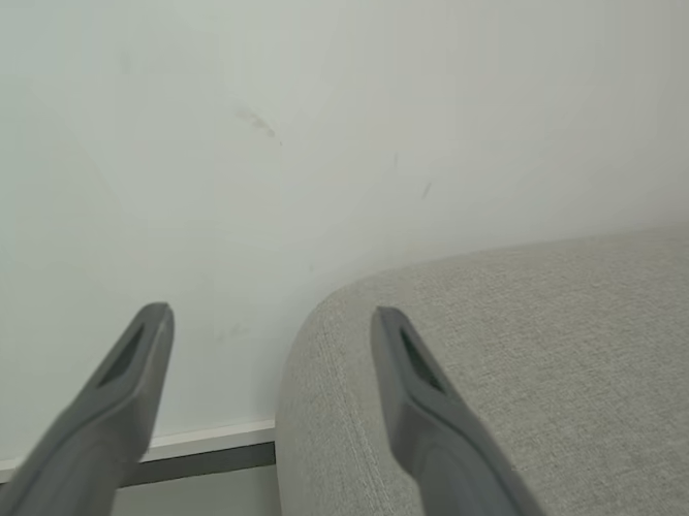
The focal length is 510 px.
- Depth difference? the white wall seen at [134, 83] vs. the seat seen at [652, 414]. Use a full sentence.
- Relative to the seat seen at [652, 414], the white wall seen at [134, 83] is further back by 17.8 cm.
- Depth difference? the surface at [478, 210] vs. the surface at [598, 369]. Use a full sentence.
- Relative to the surface at [598, 369], the surface at [478, 210] is further back by 28.3 cm.
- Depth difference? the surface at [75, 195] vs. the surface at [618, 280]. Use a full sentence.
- Relative to the surface at [618, 280], the surface at [75, 195] is further back by 10.8 cm.
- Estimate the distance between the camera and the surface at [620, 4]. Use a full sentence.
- The distance from the camera to the surface at [620, 4] is 48.3 cm.
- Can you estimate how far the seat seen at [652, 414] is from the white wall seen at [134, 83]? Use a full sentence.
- The actual distance between the white wall seen at [134, 83] and the seat seen at [652, 414] is close to 41.9 cm.
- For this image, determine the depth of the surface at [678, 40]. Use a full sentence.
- The distance from the camera to the surface at [678, 40] is 50.9 cm.
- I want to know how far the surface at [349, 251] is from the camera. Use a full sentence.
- The surface at [349, 251] lies at roughly 53.0 cm from the camera.
